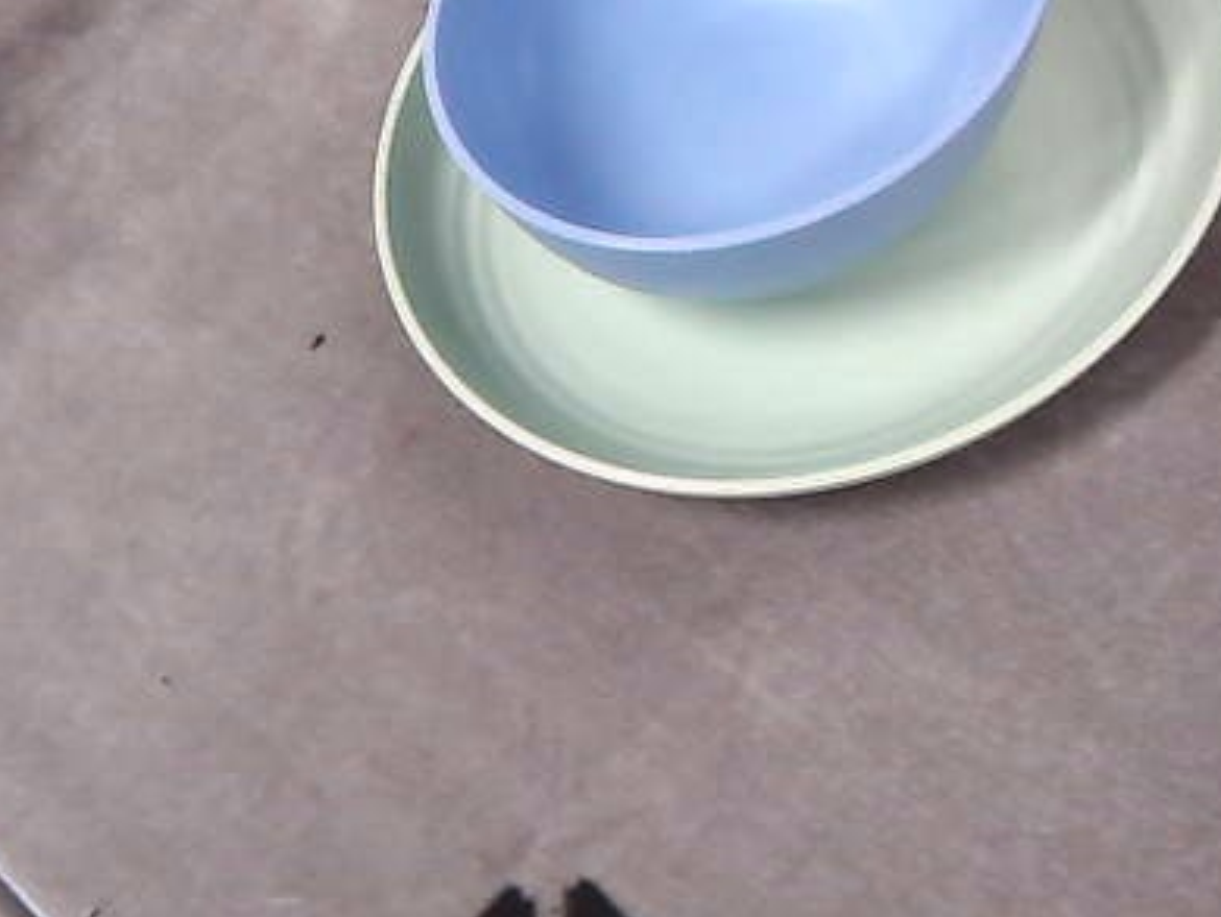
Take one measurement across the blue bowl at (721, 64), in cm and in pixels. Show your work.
True span: about 12.7 cm
Edges: (427, 71), (1015, 71)
Span in the image = 1015 - 427 = 588 px
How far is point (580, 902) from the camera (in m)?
0.125
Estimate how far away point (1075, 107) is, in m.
0.328
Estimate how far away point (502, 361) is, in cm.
34.6
